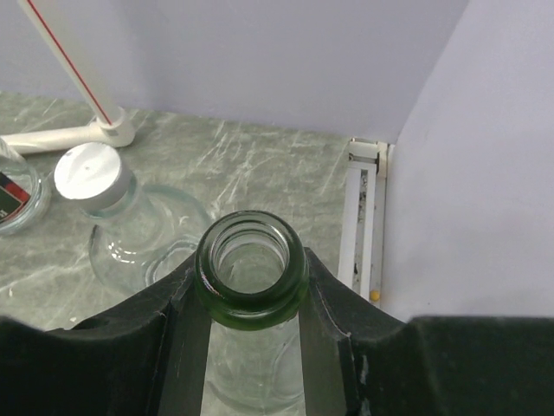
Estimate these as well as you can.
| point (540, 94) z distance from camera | 19.4 centimeters. |
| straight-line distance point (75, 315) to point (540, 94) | 42.7 centimeters. |
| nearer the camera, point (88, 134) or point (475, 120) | Point (475, 120). |
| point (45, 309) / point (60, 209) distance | 11.5 centimeters. |
